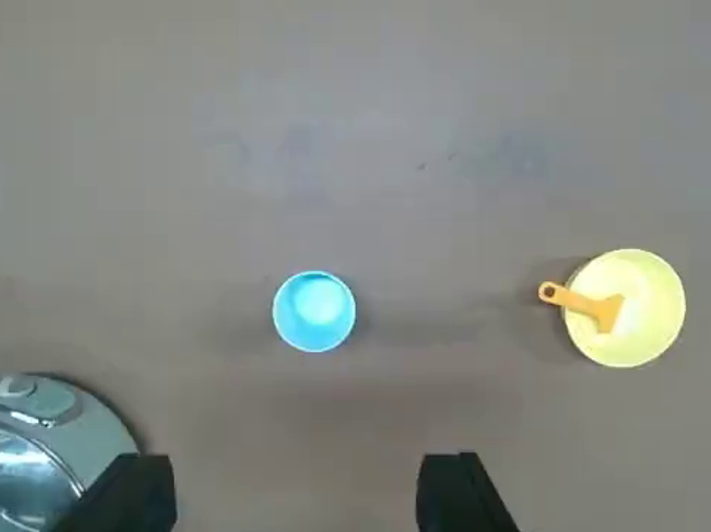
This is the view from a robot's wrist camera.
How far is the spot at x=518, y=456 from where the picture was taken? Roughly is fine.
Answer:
Approx. 627 mm
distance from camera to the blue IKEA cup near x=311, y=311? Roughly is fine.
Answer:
Approx. 601 mm
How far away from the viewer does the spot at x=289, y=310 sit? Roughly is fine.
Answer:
Approx. 574 mm
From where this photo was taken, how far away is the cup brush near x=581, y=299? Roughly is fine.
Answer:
Approx. 568 mm
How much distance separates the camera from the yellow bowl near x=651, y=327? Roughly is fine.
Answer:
Approx. 594 mm
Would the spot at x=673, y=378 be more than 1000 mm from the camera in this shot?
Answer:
Nope
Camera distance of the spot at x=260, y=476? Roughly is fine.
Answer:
Approx. 628 mm
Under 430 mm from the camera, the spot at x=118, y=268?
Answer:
Nope
